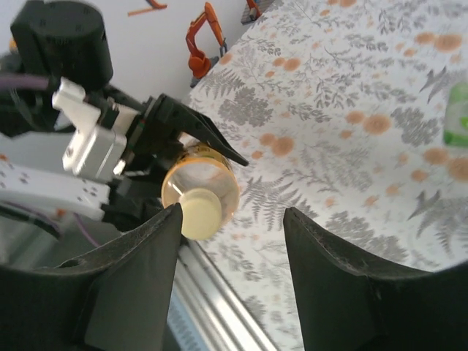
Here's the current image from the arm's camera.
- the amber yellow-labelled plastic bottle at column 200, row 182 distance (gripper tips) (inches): 3.0
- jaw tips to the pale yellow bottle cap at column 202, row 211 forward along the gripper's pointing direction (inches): 0.8
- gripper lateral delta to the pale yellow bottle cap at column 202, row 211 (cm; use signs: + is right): -2.0
